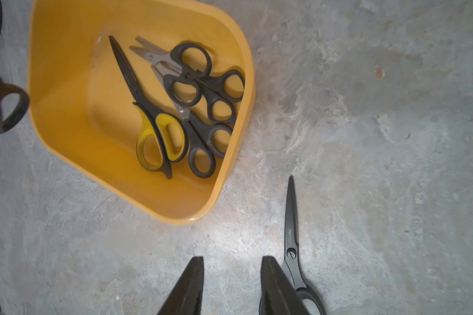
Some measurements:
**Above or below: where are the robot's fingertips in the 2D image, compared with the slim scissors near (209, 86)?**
below

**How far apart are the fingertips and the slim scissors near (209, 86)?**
16.2 cm

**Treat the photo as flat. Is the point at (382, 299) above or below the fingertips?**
below

